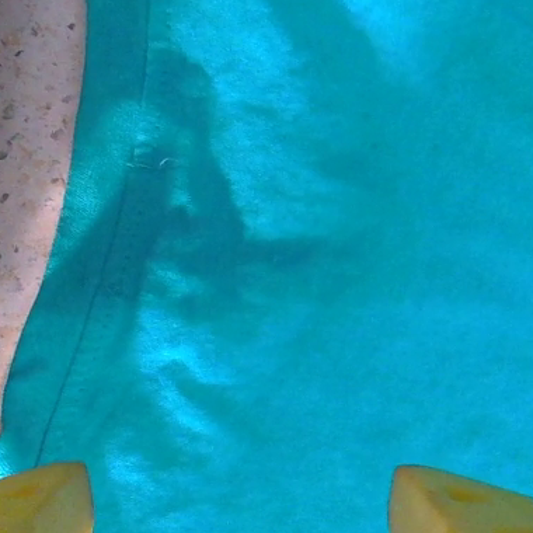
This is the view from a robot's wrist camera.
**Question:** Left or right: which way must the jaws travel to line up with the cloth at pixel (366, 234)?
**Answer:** Right.

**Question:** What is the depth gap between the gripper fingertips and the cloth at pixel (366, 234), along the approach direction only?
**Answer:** 8cm.

